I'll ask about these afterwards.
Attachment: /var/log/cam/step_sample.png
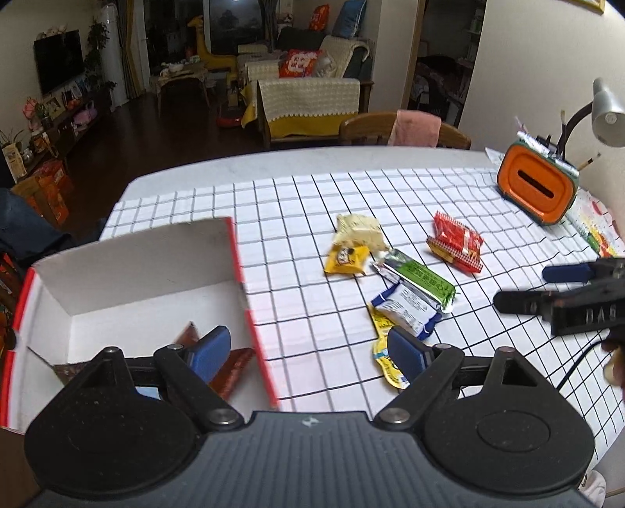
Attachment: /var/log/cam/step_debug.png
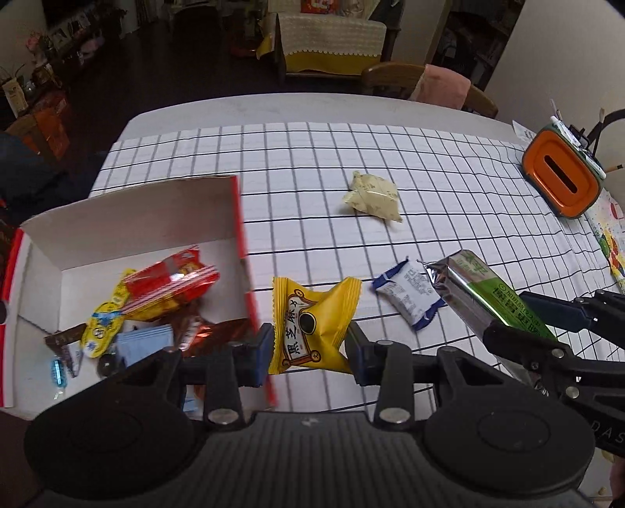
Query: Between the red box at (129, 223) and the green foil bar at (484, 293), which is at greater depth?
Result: The red box
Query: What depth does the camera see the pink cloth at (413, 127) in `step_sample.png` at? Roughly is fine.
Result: Roughly 31 inches
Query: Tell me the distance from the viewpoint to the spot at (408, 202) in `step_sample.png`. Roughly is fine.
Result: Roughly 20 inches
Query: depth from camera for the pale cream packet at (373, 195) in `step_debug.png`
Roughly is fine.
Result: Roughly 14 inches
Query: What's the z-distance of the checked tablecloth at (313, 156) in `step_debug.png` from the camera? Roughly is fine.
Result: Roughly 17 inches
